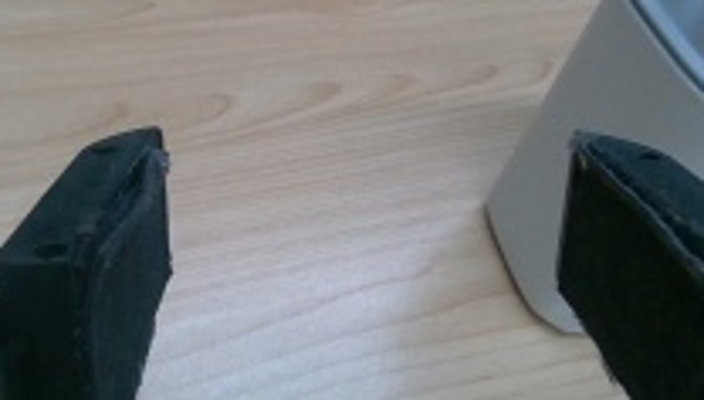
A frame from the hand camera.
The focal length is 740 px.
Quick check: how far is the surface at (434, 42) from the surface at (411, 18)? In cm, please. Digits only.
1.8

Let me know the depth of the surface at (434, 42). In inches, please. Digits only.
14.0

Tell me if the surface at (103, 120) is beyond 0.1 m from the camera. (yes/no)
Yes

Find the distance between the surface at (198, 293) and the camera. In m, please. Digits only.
0.241

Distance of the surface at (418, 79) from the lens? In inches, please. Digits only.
13.2

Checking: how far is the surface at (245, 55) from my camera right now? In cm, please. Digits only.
31.5

